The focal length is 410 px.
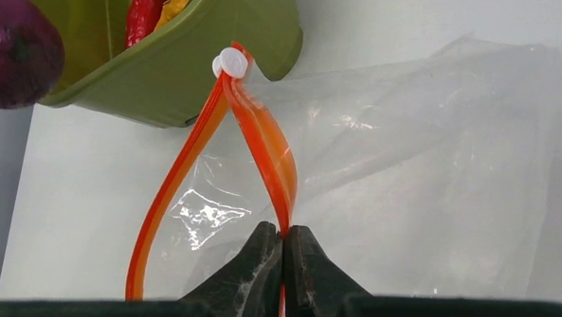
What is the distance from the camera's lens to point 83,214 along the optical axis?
1.948ft

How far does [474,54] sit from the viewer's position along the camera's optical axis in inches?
14.60

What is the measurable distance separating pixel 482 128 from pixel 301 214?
18.2 centimetres

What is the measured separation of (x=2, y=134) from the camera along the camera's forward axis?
0.723 metres

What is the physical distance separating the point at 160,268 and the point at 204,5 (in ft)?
0.956

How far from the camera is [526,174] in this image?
0.330m

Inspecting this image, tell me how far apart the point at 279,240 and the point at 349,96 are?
0.309 metres

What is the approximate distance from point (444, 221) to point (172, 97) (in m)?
0.296

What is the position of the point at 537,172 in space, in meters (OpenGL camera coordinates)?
(0.209, -0.012, -0.325)

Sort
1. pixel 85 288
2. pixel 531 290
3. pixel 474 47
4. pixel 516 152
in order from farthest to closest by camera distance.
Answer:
pixel 85 288 > pixel 474 47 > pixel 516 152 > pixel 531 290

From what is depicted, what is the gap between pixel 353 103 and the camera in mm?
415

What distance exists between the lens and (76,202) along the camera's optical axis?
608mm

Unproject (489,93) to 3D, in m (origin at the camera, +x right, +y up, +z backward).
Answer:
(0.184, 0.057, -0.358)

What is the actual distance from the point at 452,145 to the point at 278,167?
269mm

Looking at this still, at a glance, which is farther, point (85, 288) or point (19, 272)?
point (19, 272)

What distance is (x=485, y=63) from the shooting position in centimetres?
36.4

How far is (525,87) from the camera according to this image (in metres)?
0.344

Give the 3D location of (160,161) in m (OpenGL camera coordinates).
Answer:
(-0.157, -0.004, -0.538)

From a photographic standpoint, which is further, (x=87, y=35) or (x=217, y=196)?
(x=87, y=35)

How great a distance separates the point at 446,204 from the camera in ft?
1.166

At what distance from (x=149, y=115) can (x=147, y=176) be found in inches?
4.33

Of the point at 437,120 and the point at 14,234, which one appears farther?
the point at 14,234

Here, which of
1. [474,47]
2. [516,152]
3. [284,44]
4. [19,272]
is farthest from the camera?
[19,272]
